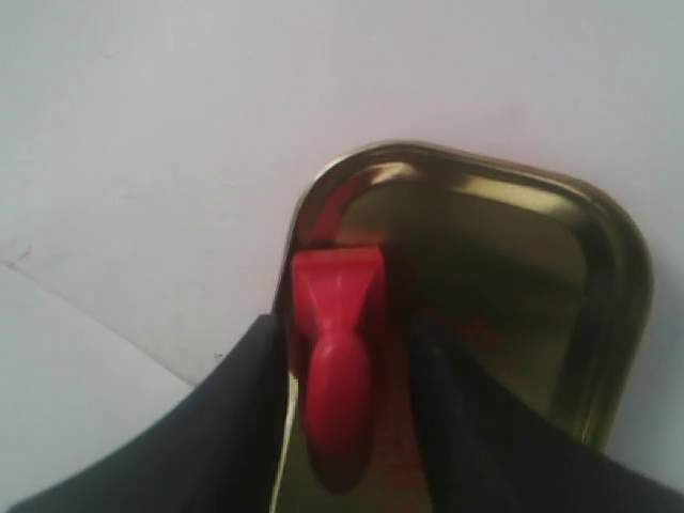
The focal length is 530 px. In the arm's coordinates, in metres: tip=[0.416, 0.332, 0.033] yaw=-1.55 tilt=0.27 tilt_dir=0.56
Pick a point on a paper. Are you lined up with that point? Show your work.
Paper: pixel (75, 406)
Spot straight below the gripper: (347, 379)
Offset right in the picture ≈ -0.079 m
Offset up in the picture ≈ -0.020 m
Picture right, in the arm's axes = (cos(yaw), sin(yaw)) = (cos(-1.55), sin(-1.55)) = (0.021, -1.000)
Picture up, in the arm's axes = (-sin(yaw), cos(yaw)) = (1.000, 0.021)
Move = offset right × picture right + offset up × picture up = -0.079 × (0.021, -1.000) + (-0.020) × (1.000, 0.021) = (-0.022, 0.079) m
New position = tip + move = (0.416, 0.332) + (-0.022, 0.079) = (0.394, 0.411) m
Distance to move = √((-0.022)² + 0.079²) = 0.082 m
Lined up (within 0.02 m)? 0.082 ≥ 0.02, so no
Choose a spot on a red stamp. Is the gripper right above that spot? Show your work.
Red stamp: pixel (337, 320)
Spot straight below the gripper: (347, 379)
Offset right in the picture ≈ -0.001 m
Offset up in the picture ≈ 0.019 m
Picture right, in the arm's axes = (cos(yaw), sin(yaw)) = (cos(-1.55), sin(-1.55)) = (0.021, -1.000)
Picture up, in the arm's axes = (-sin(yaw), cos(yaw)) = (1.000, 0.021)
Move = offset right × picture right + offset up × picture up = -0.001 × (0.021, -1.000) + 0.019 × (1.000, 0.021) = (0.019, 0.001) m
New position = tip + move = (0.416, 0.332) + (0.019, 0.001) = (0.435, 0.333) m
Distance to move = √(0.019² + 0.001²) = 0.019 m
Lined up (within 0.02 m)? 0.019 < 0.02, so yes
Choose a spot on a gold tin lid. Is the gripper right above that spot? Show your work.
Gold tin lid: pixel (513, 245)
Spot straight below the gripper: (347, 379)
Offset right in the picture ≈ 0.038 m
Offset up in the picture ≈ 0.030 m
Picture right, in the arm's axes = (cos(yaw), sin(yaw)) = (cos(-1.55), sin(-1.55)) = (0.021, -1.000)
Picture up, in the arm's axes = (-sin(yaw), cos(yaw)) = (1.000, 0.021)
Move = offset right × picture right + offset up × picture up = 0.038 × (0.021, -1.000) + 0.030 × (1.000, 0.021) = (0.031, -0.037) m
New position = tip + move = (0.416, 0.332) + (0.031, -0.037) = (0.447, 0.295) m
Distance to move = √(0.031² + (-0.037)²) = 0.048 m
Lined up (within 0.02 m)? 0.048 ≥ 0.02, so no
